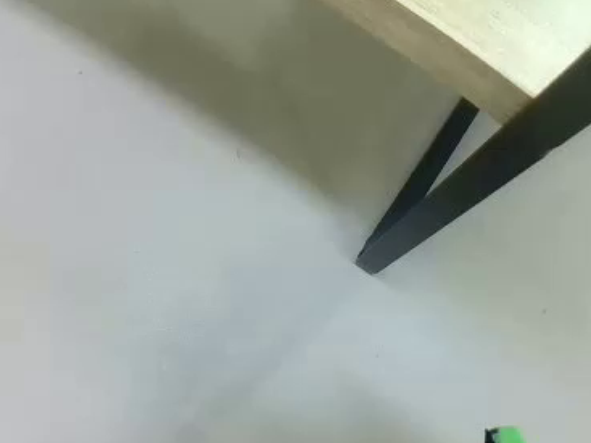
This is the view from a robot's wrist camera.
How far away from the viewer does pixel (376,413) sit?
1. 225 mm
2. 65 mm
3. 120 mm
1
Between pixel (301,366) and pixel (242,408), what's the distance?
29 mm
Estimate depth: pixel (301,366).
1. 229 mm
2. 835 mm
3. 438 mm
1
quick q: pixel (411,295) under 400 mm from the cam?
1. Yes
2. No
1
